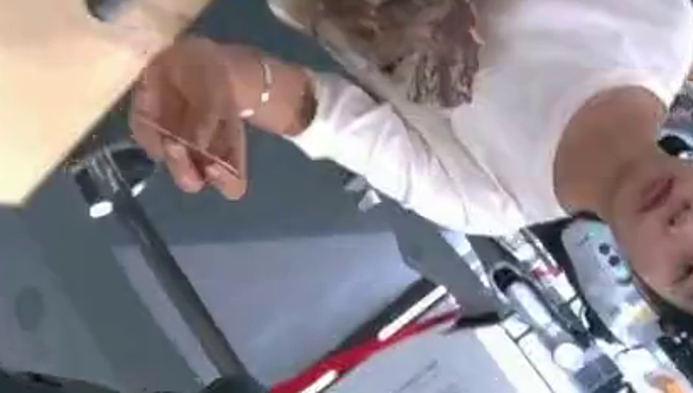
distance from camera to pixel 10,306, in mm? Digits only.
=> 1529
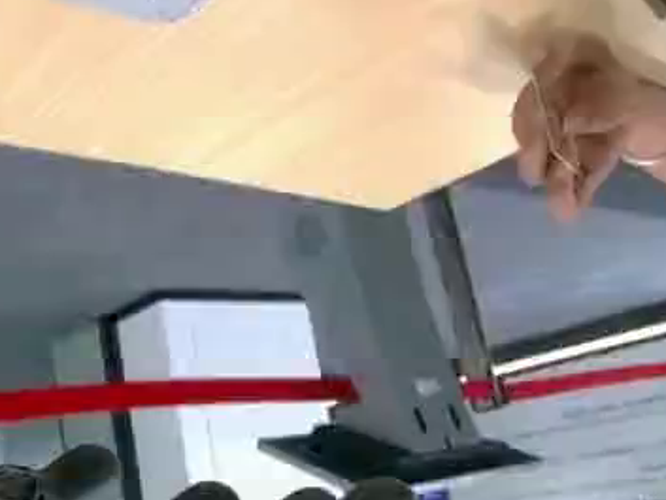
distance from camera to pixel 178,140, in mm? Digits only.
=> 601
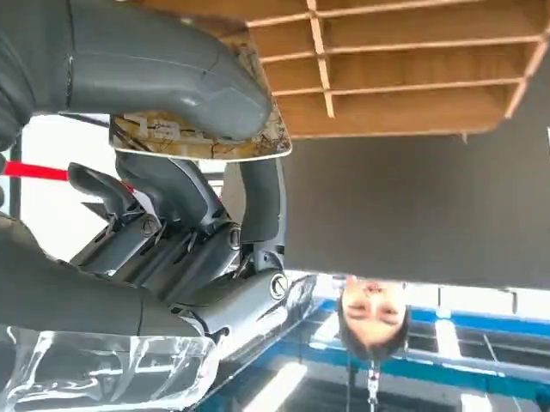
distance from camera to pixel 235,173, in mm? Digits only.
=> 359
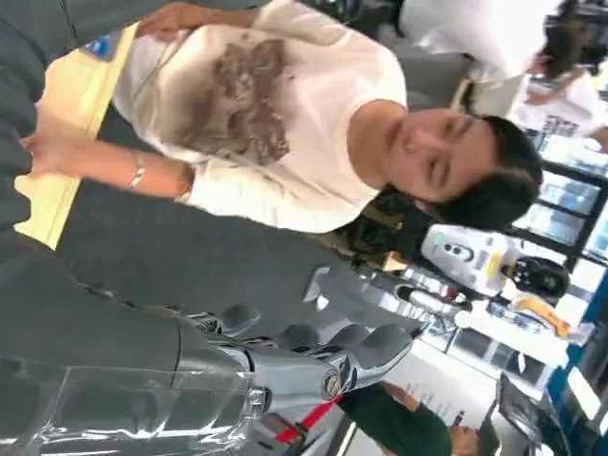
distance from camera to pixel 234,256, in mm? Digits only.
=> 2334
